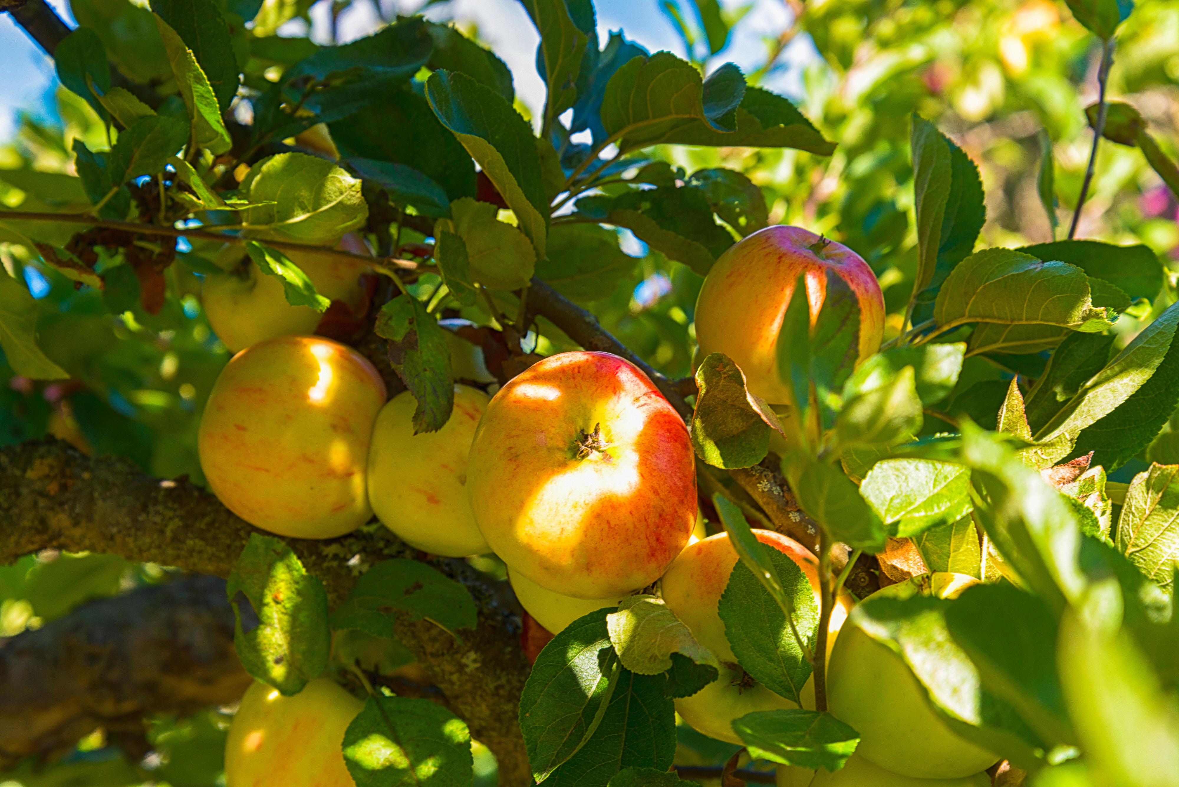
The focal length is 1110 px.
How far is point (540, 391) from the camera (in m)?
0.32
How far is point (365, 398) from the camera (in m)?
0.39
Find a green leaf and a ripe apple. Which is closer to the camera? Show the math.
Green leaf: pixel (942, 211), depth ≈ 38.1 cm
Ripe apple: pixel (583, 476), depth ≈ 30.8 cm
Comparison: 30.8 < 38.1
Answer: ripe apple
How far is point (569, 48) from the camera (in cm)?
41.1
